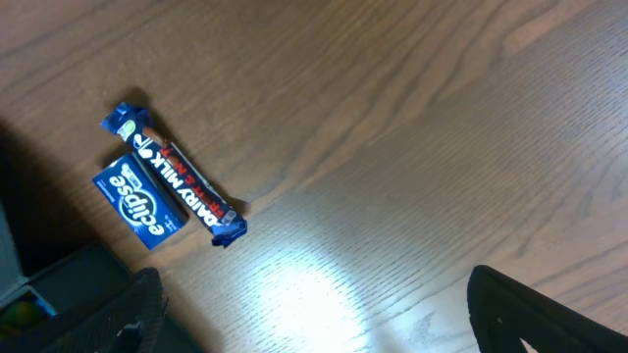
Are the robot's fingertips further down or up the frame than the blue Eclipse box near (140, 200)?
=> Down.
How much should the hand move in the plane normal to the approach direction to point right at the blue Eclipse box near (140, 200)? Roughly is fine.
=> Left: 14 cm, down: 6 cm.
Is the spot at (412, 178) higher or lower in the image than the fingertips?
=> Higher.
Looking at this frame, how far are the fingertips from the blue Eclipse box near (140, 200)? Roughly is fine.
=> ~22 cm.
